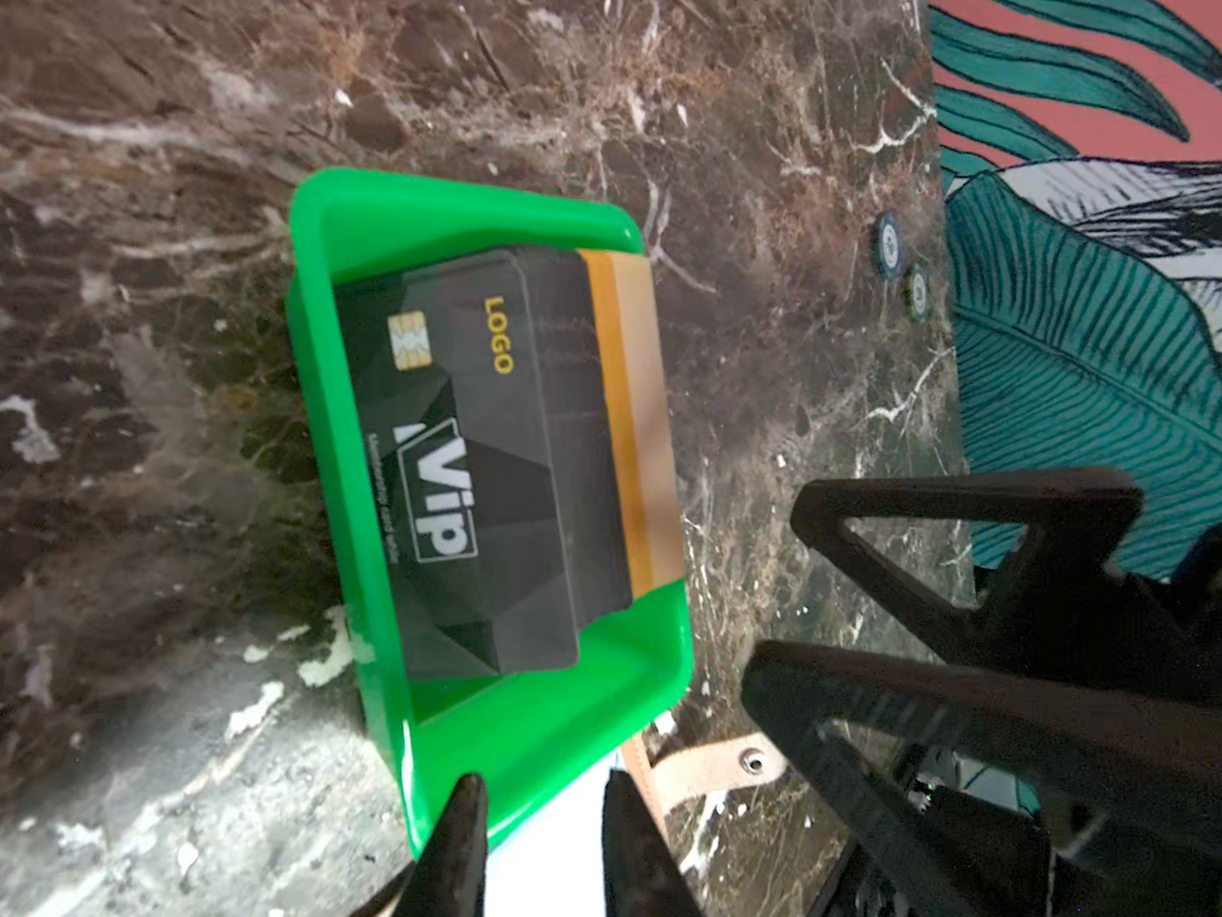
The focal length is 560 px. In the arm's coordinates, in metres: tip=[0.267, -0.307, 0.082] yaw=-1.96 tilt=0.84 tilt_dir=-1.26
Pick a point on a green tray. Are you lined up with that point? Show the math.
Green tray: at (518, 730)
Spot straight below the gripper: (362, 700)
Error right in the image ≈ 0.034 m
Error up in the image ≈ -0.009 m
Image right, in the arm's axes = (cos(yaw), sin(yaw)) = (cos(-1.96), sin(-1.96)) = (-0.379, -0.925)
Image up, in the arm's axes = (-sin(yaw), cos(yaw)) = (0.925, -0.379)
Move = error right × image right + error up × image up = 0.034 × (-0.379, -0.925) + (-0.009) × (0.925, -0.379) = (-0.021, -0.028) m
Target = tip + move = (0.267, -0.307) + (-0.021, -0.028) = (0.246, -0.335) m
Length of the move = √((-0.021)² + (-0.028)²) = 0.035 m
Lined up (within 0.02 m)? 0.035 ≥ 0.02, so no
